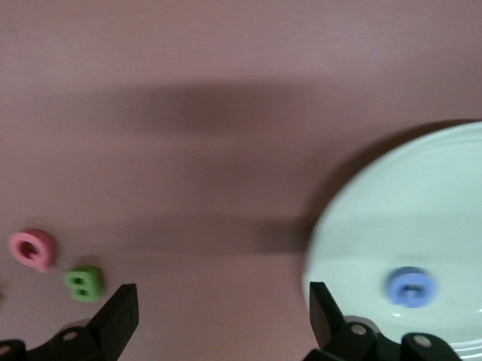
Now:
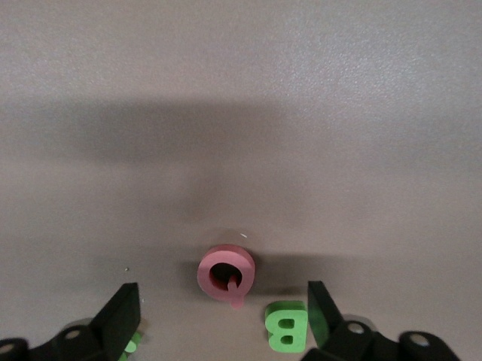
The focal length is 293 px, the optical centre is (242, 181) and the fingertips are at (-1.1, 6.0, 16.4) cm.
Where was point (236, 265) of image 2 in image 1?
[31, 242]
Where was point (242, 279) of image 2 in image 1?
[40, 252]
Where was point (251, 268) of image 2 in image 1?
[44, 245]
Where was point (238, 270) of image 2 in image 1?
[34, 246]
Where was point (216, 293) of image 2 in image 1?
[24, 260]
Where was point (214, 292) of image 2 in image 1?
[22, 259]
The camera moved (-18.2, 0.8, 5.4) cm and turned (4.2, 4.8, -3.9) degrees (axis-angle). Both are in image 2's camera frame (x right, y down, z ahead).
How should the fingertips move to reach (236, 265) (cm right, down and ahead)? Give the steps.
In image 1: (31, 242)
Lens distortion: small
Corrected for the turn = (31, 242) rotated by (-4.2, -4.8, 3.9) degrees = (-18, 253)
Shift in x = -18 - 236 = -254 px
Pixels from centre = -18 - 242 = -260 px
Depth = (focal length × move right - pixels from centre × move ahead) / shift = (293 × (-18.2) - (-260) × 5.4) / (-254) = (-5332.6 - (-1404)) / (-254) = -3928.6 / (-254) = 15.5 cm
Right of the camera = (x - centre x) × depth / focal length = (236 - 242) × 15.5 / 293 = -0.3 cm
Down from the camera = (y - centre y) × depth / focal length = (265 - 181) × 15.5 / 293 = 4.4 cm
Offset = (right, down, depth) - fingertips = (-0.3, 4.4, 15.5) - (-1.1, 6.0, 16.4) = (0.8, -1.6, -0.9) cm
Would the fingertips close on that exact spot? maybe
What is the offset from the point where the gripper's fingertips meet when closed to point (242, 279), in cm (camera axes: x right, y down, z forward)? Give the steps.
In image 1: (40, 252)
Lens distortion: small
Corrected for the turn = (40, 252) rotated by (-4.2, -4.8, 3.9) degrees = (-9, 265)
Shift in x = -9 - 242 = -251 px
Pixels from centre = -9 - 242 = -251 px
Depth = (focal length × move right - pixels from centre × move ahead) / shift = (293 × (-18.2) - (-251) × 5.4) / (-251) = (-5332.6 - (-1355.4)) / (-251) = -3977.2 / (-251) = 15.8 cm
Right of the camera = (x - centre x) × depth / focal length = (242 - 242) × 15.8 / 293 = 0.0 cm
Down from the camera = (y - centre y) × depth / focal length = (279 - 181) × 15.8 / 293 = 5.3 cm
Offset = (right, down, depth) - fingertips = (0.0, 5.3, 15.8) - (-1.1, 6.0, 16.4) = (1.1, -0.7, -0.6) cm
Would the fingertips close on that exact spot? yes
